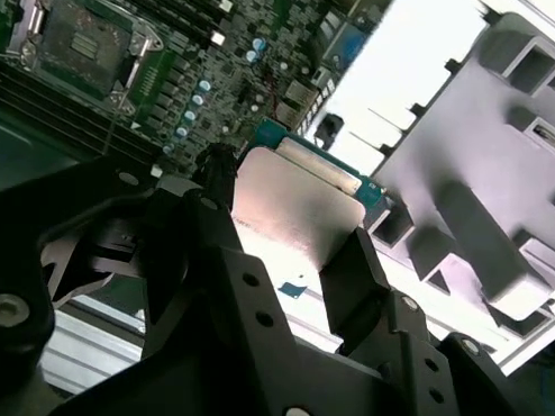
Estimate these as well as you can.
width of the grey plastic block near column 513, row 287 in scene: 3.0 cm
